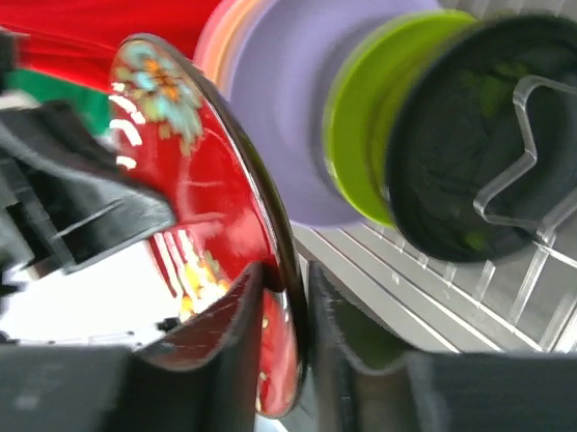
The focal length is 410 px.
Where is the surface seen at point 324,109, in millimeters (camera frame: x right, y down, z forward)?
(25, -76, 287)

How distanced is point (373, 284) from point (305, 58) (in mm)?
258

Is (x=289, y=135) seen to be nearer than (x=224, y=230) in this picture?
No

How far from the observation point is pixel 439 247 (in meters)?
0.251

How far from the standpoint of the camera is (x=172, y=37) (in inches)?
16.81

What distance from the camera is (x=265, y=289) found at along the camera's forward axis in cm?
12.9

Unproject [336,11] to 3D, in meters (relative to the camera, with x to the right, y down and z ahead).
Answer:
(0.033, -0.141, 0.277)

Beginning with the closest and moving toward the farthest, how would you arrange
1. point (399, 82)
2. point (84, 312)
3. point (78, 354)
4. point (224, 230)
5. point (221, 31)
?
point (78, 354) < point (224, 230) < point (399, 82) < point (221, 31) < point (84, 312)

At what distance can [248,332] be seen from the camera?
84 millimetres

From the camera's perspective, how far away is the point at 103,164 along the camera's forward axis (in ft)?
0.766

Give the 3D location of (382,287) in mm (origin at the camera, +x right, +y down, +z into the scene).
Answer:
(100, 76, 430)

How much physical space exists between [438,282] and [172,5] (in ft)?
1.285

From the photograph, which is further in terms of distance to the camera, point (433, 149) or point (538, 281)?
point (538, 281)

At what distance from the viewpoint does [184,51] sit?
0.431m

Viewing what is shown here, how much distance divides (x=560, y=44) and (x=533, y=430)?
0.247m

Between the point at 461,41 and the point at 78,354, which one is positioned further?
the point at 461,41

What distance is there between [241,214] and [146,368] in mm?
107

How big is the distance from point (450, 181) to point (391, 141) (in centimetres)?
5.0

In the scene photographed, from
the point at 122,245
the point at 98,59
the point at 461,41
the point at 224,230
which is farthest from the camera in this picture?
the point at 98,59

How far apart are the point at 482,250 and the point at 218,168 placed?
0.185 meters

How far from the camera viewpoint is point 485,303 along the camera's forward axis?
1.070ft

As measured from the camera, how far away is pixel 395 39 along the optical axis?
25.2 cm

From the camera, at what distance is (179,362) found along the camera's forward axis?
66 mm
